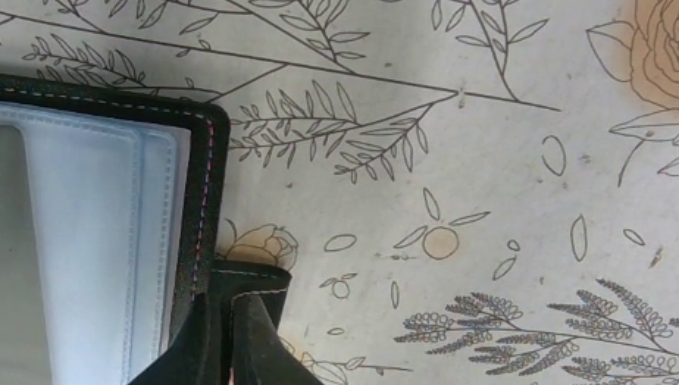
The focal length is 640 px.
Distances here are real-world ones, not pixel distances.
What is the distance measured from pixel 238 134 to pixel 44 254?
57 millimetres

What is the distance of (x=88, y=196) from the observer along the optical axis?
144mm

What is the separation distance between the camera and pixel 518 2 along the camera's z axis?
14.8 cm

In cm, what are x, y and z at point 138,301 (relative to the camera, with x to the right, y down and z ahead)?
(-5.1, 2.8, 15.5)

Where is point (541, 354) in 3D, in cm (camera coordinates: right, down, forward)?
(5.5, 4.6, 18.6)

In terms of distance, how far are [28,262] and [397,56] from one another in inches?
4.00

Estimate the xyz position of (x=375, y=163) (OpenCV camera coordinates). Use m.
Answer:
(0.008, -0.007, 0.158)

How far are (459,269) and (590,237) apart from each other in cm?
3.3

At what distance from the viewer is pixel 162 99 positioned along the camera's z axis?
0.14 metres

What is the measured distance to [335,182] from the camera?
0.16 m

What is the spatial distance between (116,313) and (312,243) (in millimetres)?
54

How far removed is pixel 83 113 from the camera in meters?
0.14

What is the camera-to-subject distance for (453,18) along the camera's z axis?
147mm

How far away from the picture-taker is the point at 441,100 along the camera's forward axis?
0.505 ft

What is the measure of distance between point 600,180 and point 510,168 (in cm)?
2.2

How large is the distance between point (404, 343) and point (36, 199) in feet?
0.35

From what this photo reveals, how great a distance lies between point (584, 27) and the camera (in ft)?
0.50

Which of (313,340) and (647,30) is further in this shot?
(313,340)

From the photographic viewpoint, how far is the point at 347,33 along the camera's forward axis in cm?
14.5

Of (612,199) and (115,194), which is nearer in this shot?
(115,194)
